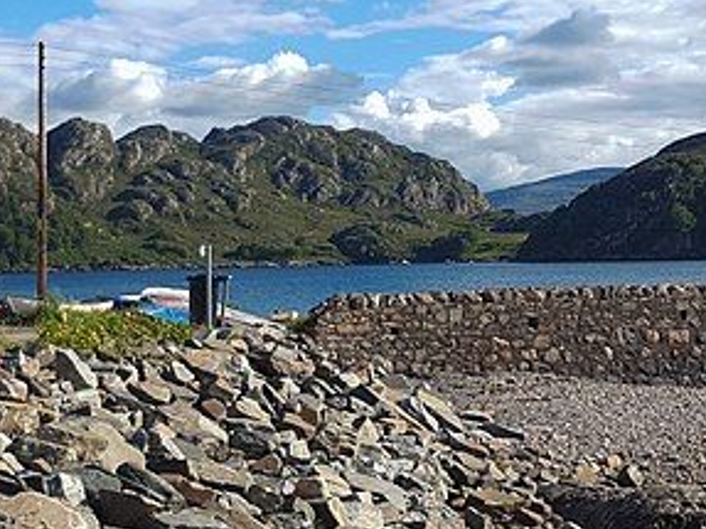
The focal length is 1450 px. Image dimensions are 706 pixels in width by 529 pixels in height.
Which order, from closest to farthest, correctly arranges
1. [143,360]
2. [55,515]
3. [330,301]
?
1. [55,515]
2. [143,360]
3. [330,301]

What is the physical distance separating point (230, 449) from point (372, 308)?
12549mm

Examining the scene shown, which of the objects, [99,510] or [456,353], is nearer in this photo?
[99,510]

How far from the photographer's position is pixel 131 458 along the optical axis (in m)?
12.5

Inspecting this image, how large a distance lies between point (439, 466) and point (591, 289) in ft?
43.6

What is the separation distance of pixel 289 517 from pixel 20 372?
5645 mm

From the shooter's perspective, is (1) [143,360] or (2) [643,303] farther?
(2) [643,303]

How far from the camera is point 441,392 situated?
2561 cm

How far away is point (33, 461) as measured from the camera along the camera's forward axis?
1156 centimetres

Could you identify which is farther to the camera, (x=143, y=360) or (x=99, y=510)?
(x=143, y=360)

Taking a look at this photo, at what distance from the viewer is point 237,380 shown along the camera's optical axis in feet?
62.8

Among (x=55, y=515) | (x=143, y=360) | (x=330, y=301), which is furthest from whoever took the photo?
(x=330, y=301)

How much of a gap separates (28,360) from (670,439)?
999 cm

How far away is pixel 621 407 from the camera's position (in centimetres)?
2449

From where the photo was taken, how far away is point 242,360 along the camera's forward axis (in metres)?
21.0

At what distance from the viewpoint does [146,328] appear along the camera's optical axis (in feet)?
73.9

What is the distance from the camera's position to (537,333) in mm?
28727

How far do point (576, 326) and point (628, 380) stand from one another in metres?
1.51

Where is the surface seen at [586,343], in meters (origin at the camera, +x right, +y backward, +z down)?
(4.68, -29.00, 1.58)

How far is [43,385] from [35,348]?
11.0ft

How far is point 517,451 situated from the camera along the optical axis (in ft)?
64.7

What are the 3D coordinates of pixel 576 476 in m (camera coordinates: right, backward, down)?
(2.75, -17.75, 2.60)

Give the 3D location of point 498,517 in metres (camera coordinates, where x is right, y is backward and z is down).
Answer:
(1.52, -15.15, 2.65)
